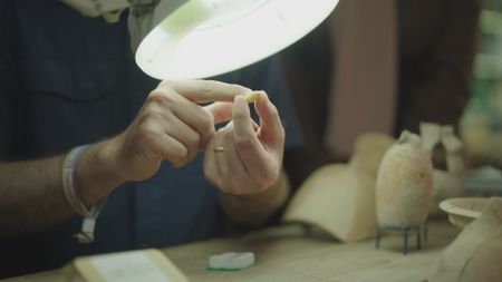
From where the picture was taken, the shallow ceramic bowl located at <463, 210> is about 177 centimeters away.
